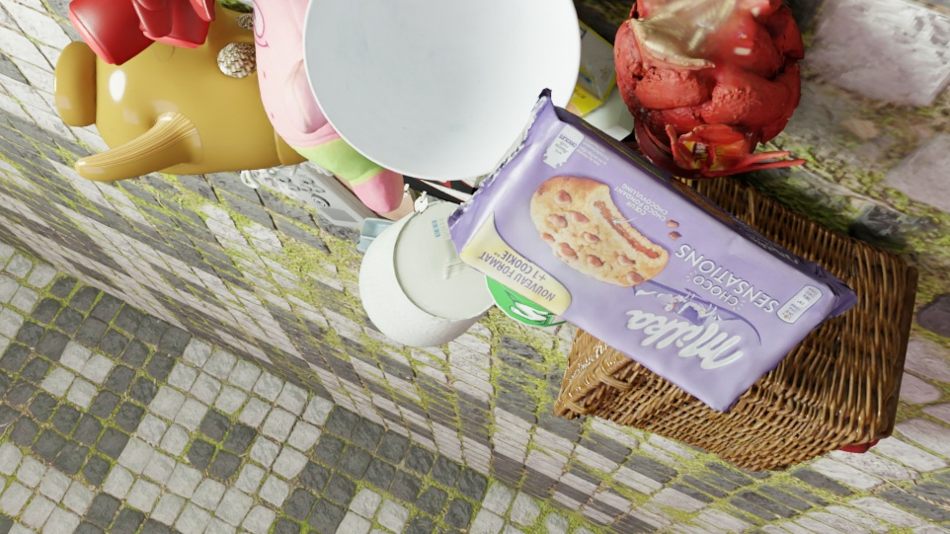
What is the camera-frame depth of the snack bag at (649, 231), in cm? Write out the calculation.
Opposite edges: (494, 169), (784, 357)
Real size parallel to the image plane ~ 18.3 cm
Size in the image = sqrt((784 - 494)**2 + (357 - 169)**2) = 346 px
Focal length ~ 910 px
Distance = focal length * real size / size in the image = 910 * 18.3 / 346 = 48.1 cm
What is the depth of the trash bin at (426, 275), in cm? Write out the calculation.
Opposite edges: (395, 222), (445, 343)
Real size parallel to the image plane ~ 12.2 cm
Size in the image = sqrt((445 - 395)**2 + (343 - 222)**2) = 131 px
Distance = focal length * real size / size in the image = 910 * 12.2 / 131 = 84.7 cm
